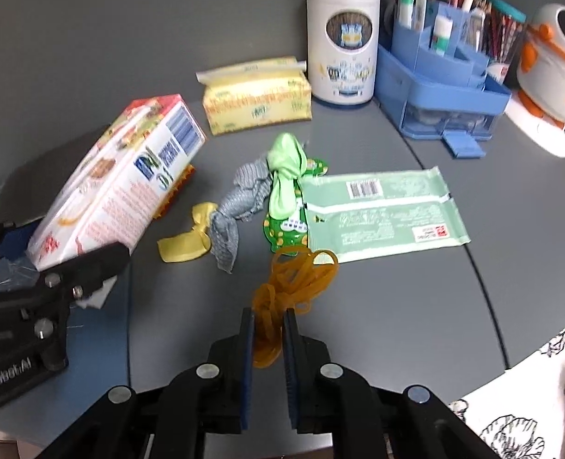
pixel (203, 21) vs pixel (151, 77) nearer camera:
Pixel (203, 21)
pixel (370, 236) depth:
22 cm
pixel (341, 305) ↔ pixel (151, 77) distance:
35 cm
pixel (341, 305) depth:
20 cm
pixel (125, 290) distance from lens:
22 cm
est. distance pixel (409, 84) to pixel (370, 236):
17 cm
